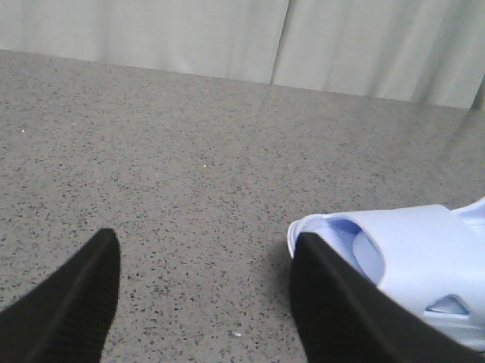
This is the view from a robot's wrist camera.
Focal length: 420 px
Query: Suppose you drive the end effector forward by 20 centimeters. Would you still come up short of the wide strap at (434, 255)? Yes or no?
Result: no
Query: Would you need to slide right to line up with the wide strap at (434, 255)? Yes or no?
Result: yes
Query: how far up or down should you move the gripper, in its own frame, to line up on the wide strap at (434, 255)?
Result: down: 8.4 centimeters
